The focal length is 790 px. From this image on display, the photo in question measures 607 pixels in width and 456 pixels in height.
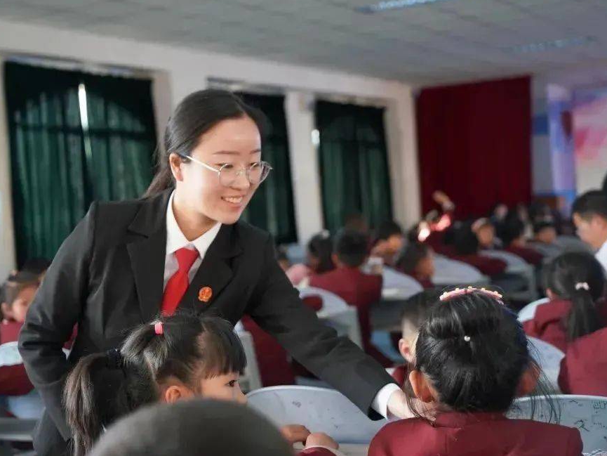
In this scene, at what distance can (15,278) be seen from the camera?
13.0 ft

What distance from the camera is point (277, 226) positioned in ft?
30.1

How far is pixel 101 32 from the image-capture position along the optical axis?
22.0 ft

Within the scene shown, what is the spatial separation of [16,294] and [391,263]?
330cm

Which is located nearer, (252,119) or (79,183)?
(252,119)

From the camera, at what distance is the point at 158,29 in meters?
6.64

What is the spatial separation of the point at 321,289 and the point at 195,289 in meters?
2.85

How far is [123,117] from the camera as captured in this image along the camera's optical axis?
7430mm

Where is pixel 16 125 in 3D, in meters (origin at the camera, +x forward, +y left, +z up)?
(6.44, 2.34, 0.83)

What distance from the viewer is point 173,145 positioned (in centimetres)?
164

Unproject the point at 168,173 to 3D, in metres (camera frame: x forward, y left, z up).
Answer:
(1.76, 0.30, 0.12)

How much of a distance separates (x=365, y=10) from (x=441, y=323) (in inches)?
204

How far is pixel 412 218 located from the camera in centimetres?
1157

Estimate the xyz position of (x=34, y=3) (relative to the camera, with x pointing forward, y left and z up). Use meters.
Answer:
(5.58, 1.90, 1.58)

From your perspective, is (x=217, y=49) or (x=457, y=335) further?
(x=217, y=49)

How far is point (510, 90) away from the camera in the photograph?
37.1ft

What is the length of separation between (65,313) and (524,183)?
10493 mm

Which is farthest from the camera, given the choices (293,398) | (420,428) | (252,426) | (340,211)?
(340,211)

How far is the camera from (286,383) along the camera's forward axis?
403 cm

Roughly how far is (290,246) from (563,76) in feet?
16.6

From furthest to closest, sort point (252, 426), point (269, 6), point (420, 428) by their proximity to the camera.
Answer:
point (269, 6) → point (420, 428) → point (252, 426)

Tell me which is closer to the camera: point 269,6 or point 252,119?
point 252,119

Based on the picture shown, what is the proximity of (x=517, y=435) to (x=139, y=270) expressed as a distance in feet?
2.68
